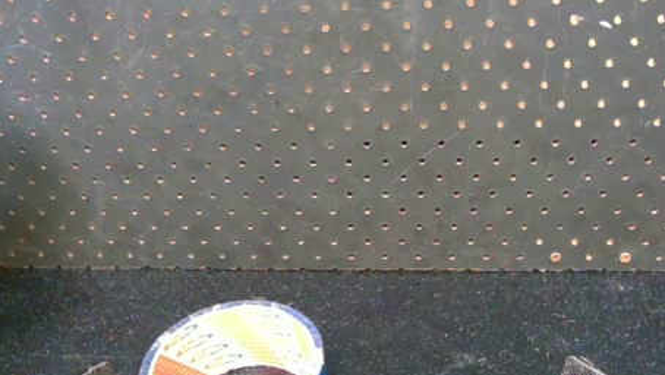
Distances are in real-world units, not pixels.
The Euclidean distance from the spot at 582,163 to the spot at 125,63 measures 31.7 centimeters.
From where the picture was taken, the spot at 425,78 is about 31.4 centimeters away.
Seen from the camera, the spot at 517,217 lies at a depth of 34.3 centimeters.
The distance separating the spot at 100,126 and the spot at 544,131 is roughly 30.9 centimeters.
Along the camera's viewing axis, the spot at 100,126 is 35.0 centimeters out.
